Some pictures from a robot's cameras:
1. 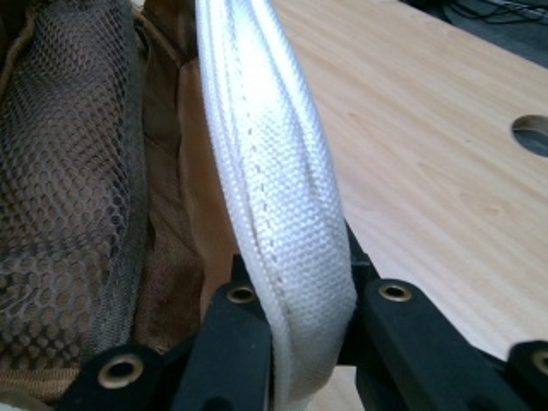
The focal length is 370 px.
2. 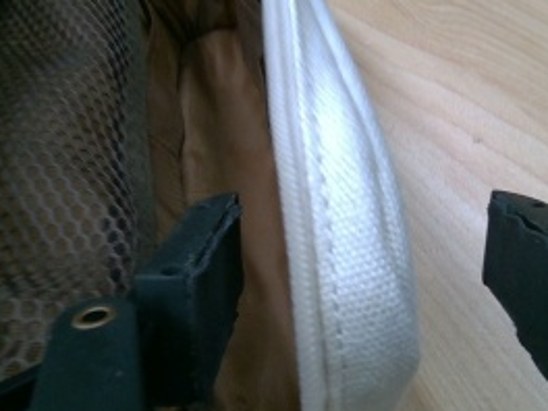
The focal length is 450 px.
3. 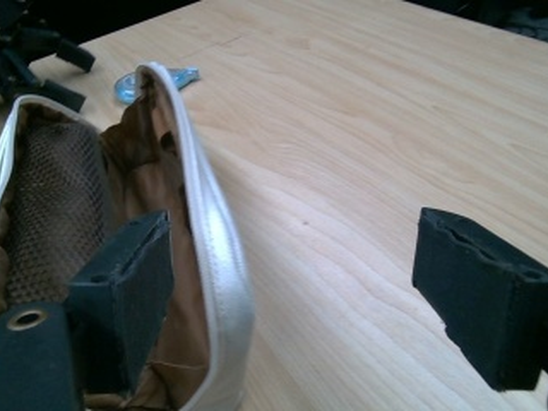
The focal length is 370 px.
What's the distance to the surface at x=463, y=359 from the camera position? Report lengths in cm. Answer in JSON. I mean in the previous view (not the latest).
{"estimate_cm": 13.6}
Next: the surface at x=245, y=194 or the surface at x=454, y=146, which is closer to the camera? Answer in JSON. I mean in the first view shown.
{"estimate": "surface at x=245, y=194"}
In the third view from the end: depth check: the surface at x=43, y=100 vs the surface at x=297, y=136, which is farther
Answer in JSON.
{"estimate": "surface at x=43, y=100"}
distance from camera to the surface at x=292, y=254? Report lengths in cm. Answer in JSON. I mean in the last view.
{"estimate_cm": 25.2}
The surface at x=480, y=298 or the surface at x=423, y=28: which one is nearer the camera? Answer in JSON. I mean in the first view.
{"estimate": "surface at x=480, y=298"}
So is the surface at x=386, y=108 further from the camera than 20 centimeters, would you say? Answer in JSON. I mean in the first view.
{"estimate": true}
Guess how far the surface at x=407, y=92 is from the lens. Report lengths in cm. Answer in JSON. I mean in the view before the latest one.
{"estimate_cm": 19.9}
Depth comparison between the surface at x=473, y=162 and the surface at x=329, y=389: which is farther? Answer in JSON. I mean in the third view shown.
{"estimate": "surface at x=473, y=162"}
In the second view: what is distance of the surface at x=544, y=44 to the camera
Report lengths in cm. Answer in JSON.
{"estimate_cm": 19.6}
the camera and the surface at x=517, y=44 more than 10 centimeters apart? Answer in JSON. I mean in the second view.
{"estimate": true}
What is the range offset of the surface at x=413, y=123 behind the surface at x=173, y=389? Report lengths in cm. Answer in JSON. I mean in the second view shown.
{"estimate_cm": 11.9}
